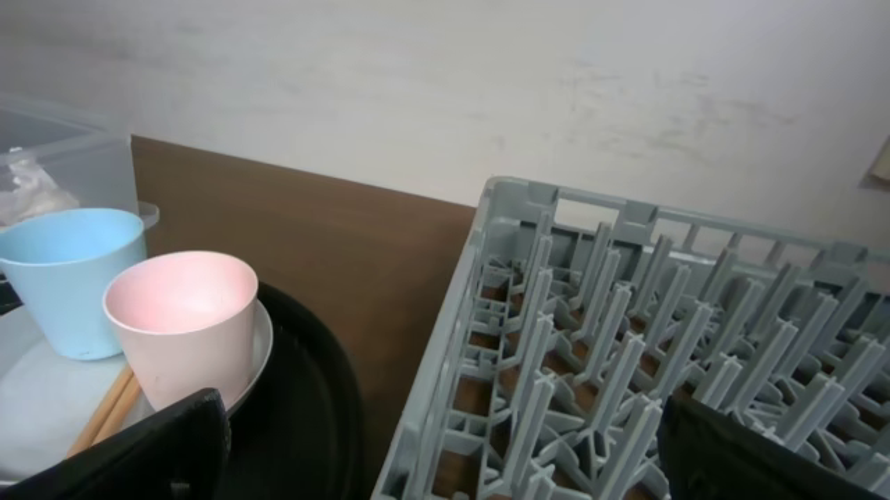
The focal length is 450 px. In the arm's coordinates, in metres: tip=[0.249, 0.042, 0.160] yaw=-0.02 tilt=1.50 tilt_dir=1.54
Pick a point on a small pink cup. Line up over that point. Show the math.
Small pink cup: at (181, 299)
Where the gripper would land: below the image
Offset right in the image: about -0.151 m
Offset up in the image: about 0.163 m
Image right, in the arm's axes = (cos(yaw), sin(yaw)) = (cos(-0.02), sin(-0.02)) = (1.000, -0.020)
Image up, in the arm's axes = (-sin(yaw), cos(yaw)) = (0.020, 1.000)
Move = offset right * image right + offset up * image up = -0.151 * (1.000, -0.020) + 0.163 * (0.020, 1.000) = (-0.148, 0.166) m
Target = tip + move = (0.249, 0.042) + (-0.148, 0.166) = (0.101, 0.208) m
Distance to move = sqrt((-0.148)^2 + 0.166^2) = 0.222 m
Lined up already (within 0.02 m)? 0.222 >= 0.02, so no
